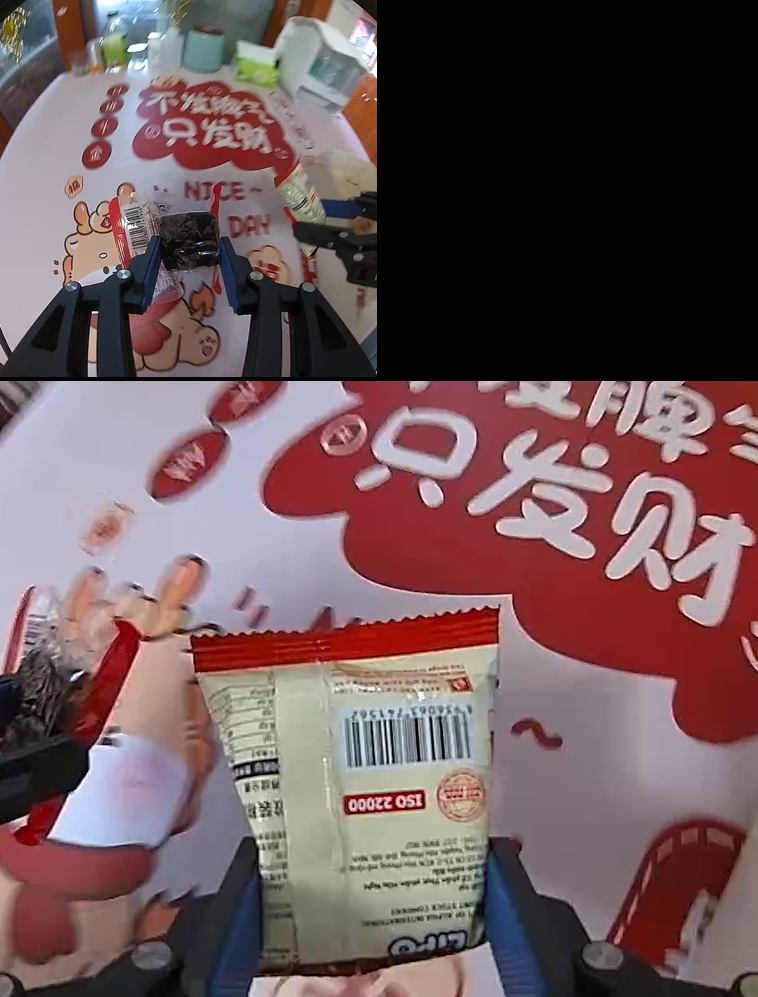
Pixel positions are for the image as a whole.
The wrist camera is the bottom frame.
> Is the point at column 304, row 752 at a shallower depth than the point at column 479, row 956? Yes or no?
Yes.
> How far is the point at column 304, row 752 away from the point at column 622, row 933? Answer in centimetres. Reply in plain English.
Looks like 15.2 cm.
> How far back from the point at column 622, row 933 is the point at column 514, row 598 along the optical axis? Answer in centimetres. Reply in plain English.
It's 5.8 cm farther away.
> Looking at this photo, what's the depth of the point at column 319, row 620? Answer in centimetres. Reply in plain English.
Estimated at 25.4 cm.
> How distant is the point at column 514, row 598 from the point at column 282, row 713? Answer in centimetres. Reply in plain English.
roughly 15.6 cm
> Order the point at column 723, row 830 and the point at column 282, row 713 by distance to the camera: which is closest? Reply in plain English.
The nearer one is the point at column 282, row 713.
